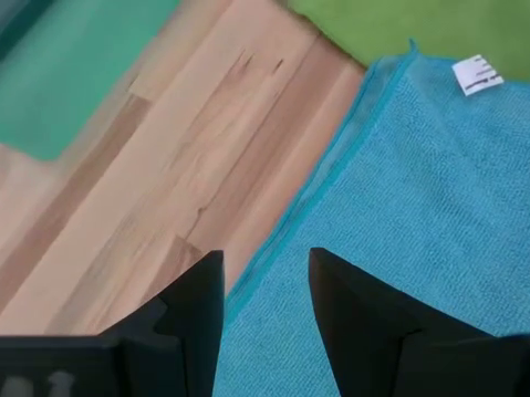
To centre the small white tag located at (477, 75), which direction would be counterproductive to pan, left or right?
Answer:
Left
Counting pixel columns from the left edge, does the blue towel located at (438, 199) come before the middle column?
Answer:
No
